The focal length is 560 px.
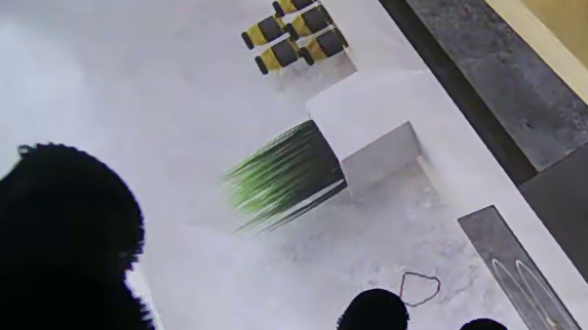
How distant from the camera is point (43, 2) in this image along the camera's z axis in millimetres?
858

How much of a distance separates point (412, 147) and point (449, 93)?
66mm

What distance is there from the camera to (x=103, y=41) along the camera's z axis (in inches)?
30.50

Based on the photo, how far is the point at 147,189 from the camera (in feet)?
2.131

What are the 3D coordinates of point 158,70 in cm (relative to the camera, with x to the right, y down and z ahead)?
(-15.3, -11.1, 71.2)

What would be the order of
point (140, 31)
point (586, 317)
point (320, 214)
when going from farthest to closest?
point (140, 31) > point (320, 214) > point (586, 317)

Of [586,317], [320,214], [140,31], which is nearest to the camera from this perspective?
[586,317]

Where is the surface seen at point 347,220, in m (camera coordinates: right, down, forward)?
(0.052, 0.052, 0.528)

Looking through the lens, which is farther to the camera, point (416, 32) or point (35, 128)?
point (35, 128)

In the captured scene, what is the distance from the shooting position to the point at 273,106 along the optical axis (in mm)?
617

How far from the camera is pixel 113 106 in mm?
722

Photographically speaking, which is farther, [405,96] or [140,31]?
[140,31]

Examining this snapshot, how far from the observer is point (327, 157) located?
56.5 centimetres

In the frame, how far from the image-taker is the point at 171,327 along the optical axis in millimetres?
566

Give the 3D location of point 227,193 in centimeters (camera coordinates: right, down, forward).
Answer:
(-6.4, 2.9, 60.0)

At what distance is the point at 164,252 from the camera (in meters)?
0.605

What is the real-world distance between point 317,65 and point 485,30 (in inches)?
7.09

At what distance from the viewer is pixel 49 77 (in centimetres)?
79.1

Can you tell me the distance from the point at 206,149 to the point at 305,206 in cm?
14.2

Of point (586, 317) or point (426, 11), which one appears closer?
point (586, 317)

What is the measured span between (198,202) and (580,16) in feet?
1.440

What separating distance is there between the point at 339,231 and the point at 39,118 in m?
0.440

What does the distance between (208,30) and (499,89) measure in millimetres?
357
